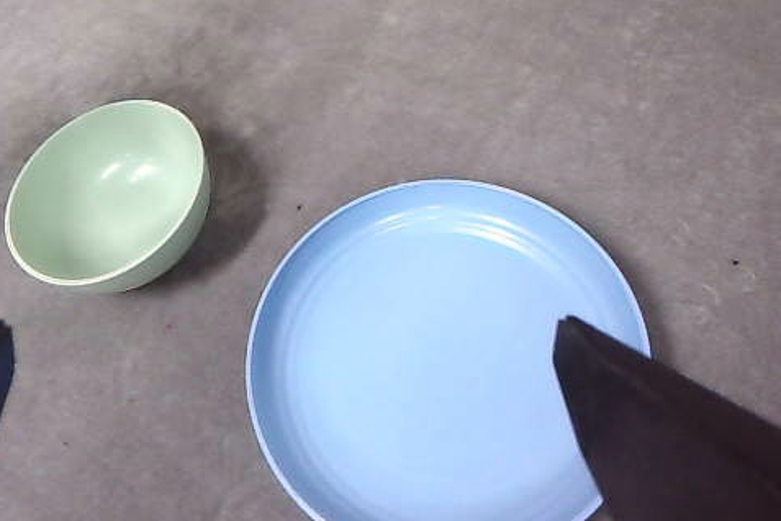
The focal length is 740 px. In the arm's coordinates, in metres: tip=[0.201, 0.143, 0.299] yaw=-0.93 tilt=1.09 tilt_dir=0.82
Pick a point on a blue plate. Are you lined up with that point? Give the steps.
Blue plate: pixel (442, 366)
Going straight down, the gripper lands: below the picture
Offset right in the picture ≈ -0.003 m
Offset up in the picture ≈ 0.112 m
Picture right, in the arm's axes = (cos(yaw), sin(yaw)) = (cos(-0.93), sin(-0.93)) = (0.598, -0.802)
Picture up, in the arm's axes = (-sin(yaw), cos(yaw)) = (0.802, 0.598)
Move = offset right × picture right + offset up × picture up = -0.003 × (0.598, -0.802) + 0.112 × (0.802, 0.598) = (0.088, 0.069) m
Goal = tip + move = (0.201, 0.143) + (0.088, 0.069) = (0.289, 0.212) m
Distance to move = √(0.088² + 0.069²) = 0.112 m
Lined up (within 0.02 m)? 0.112 ≥ 0.02, so no
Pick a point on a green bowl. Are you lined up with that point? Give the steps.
Green bowl: pixel (108, 194)
Going straight down, the gripper lands: below the picture
Offset right in the picture ≈ -0.215 m
Offset up in the picture ≈ 0.260 m
Picture right, in the arm's axes = (cos(yaw), sin(yaw)) = (cos(-0.93), sin(-0.93)) = (0.598, -0.802)
Picture up, in the arm's axes = (-sin(yaw), cos(yaw)) = (0.802, 0.598)
Move = offset right × picture right + offset up × picture up = -0.215 × (0.598, -0.802) + 0.260 × (0.802, 0.598) = (0.080, 0.328) m
Goal = tip + move = (0.201, 0.143) + (0.080, 0.328) = (0.281, 0.471) m
Distance to move = √(0.080² + 0.328²) = 0.338 m
Lined up (within 0.02 m)? 0.338 ≥ 0.02, so no
